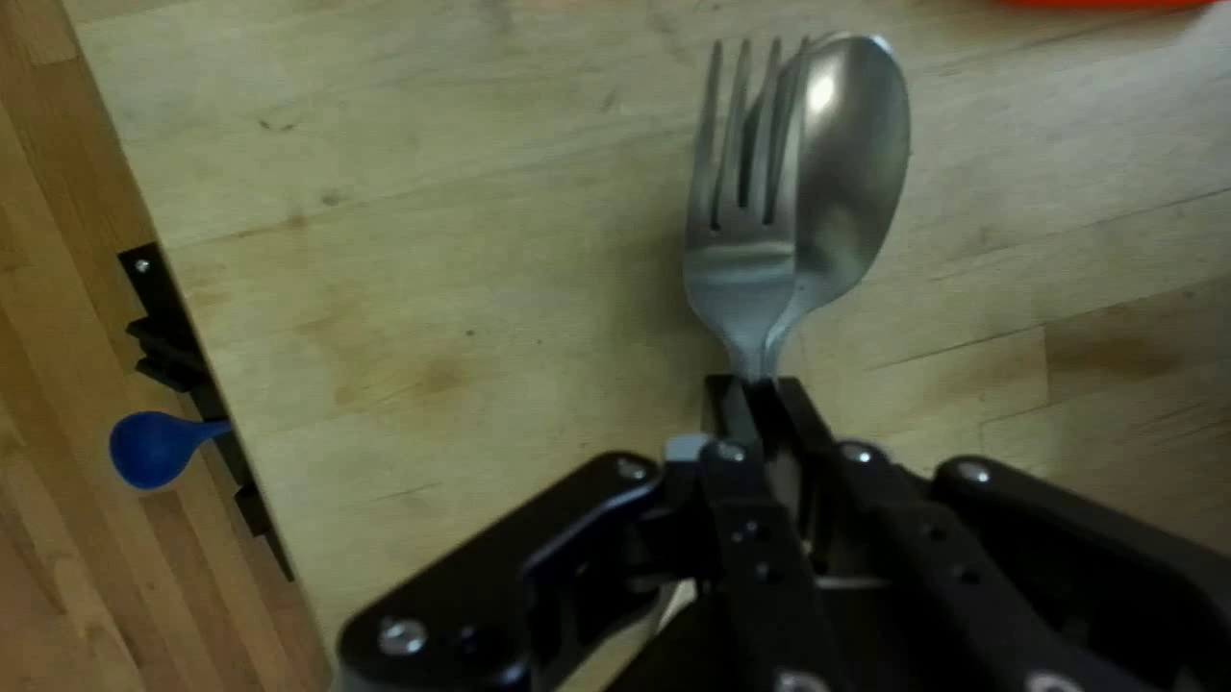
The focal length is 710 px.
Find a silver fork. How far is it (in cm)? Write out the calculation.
Location: (741, 274)
Edge pixels: (689, 209), (794, 212)
Size in the image = √((794 − 689)² + (212 − 209)²) = 105 px
Actual size ≈ 2.2 cm
Depth = focal length × actual size ÷ size in the image = 710 × 2.2 ÷ 105 = 14.9 cm
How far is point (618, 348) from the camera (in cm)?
17.4
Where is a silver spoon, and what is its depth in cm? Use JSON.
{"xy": [851, 163], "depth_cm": 14.4}
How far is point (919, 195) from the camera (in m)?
0.174
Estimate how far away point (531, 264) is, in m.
0.167
